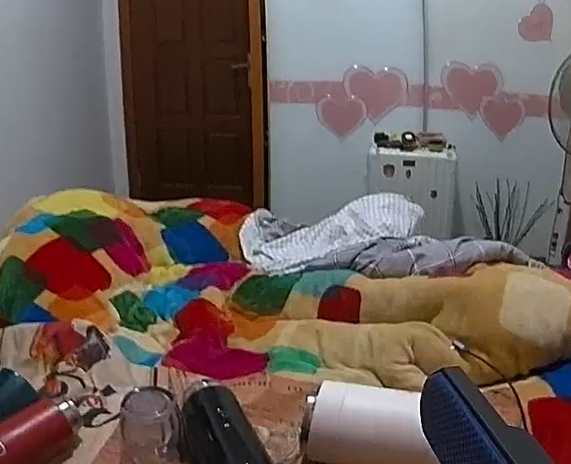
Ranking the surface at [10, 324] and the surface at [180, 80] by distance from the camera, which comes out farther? the surface at [180, 80]
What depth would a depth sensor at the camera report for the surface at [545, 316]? 0.76 m
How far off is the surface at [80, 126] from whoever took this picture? 2.65 m
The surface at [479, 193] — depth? 2.26 m
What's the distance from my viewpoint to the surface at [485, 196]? 2.26 m
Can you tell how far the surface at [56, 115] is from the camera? 2.40 m
